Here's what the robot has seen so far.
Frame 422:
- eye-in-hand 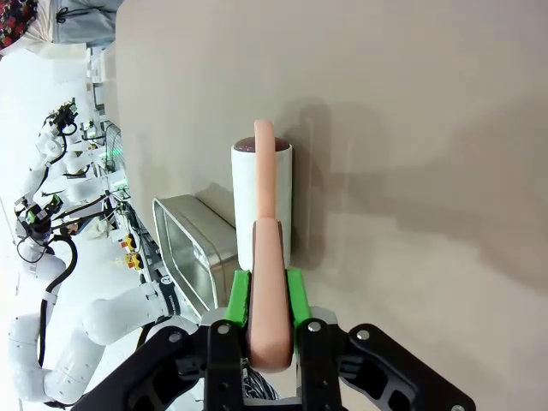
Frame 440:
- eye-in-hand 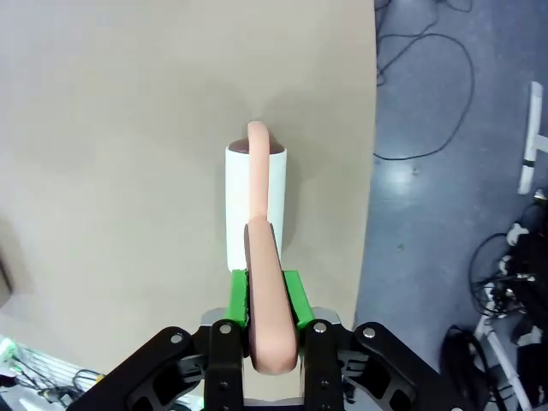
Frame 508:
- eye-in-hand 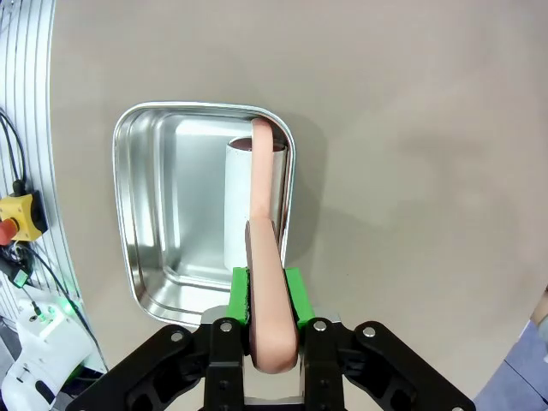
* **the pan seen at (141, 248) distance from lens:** 252 mm
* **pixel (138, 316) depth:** 328 mm
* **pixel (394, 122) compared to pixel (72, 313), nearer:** pixel (394, 122)
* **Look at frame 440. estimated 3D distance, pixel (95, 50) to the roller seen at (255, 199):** 210 mm
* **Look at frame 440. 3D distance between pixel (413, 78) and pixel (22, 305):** 1293 mm
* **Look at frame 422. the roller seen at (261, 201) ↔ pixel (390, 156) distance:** 82 mm
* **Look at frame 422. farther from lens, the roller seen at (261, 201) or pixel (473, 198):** the roller seen at (261, 201)
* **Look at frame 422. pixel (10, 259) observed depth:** 3492 mm
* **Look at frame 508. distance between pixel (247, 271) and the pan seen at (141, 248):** 142 mm
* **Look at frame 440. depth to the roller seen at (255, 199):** 200 mm
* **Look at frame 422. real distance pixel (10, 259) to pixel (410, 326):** 5359 mm
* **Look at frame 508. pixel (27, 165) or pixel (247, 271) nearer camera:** pixel (247, 271)
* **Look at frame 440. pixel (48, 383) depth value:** 712 mm
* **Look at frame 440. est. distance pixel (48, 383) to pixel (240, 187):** 1058 mm
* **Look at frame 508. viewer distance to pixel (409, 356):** 91 mm
